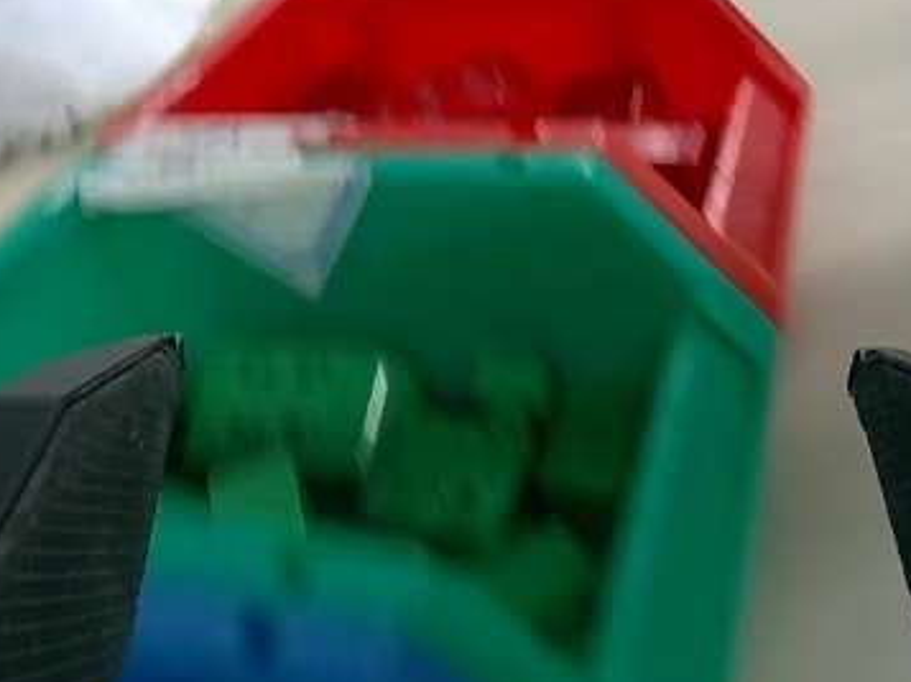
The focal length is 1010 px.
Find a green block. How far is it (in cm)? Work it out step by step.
Location: (322, 399)
Edges: (296, 464), (306, 344)
Size in the image = sqrt((306 - 296)^2 + (464 - 344)^2) = 120 px
Real size ≈ 3.1 cm
Depth = focal length * real size / size in the image = 1010 * 3.1 / 120 = 26.1 cm
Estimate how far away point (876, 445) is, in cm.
9.8
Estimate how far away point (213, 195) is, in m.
0.252
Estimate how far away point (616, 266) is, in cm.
22.6
